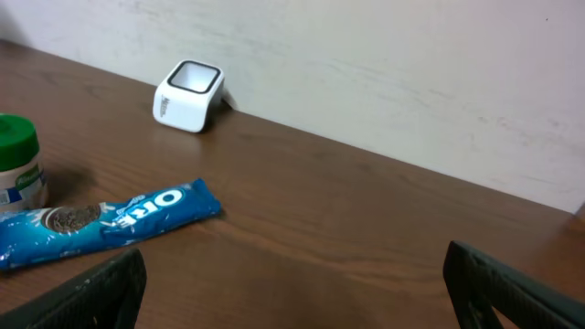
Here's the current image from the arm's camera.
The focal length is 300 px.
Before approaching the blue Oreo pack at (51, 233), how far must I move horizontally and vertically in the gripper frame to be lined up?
left by 7.8 inches and down by 3.3 inches
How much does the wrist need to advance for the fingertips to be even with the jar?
6.0 inches
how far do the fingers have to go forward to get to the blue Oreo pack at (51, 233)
4.9 inches
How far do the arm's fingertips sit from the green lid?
10.8 inches
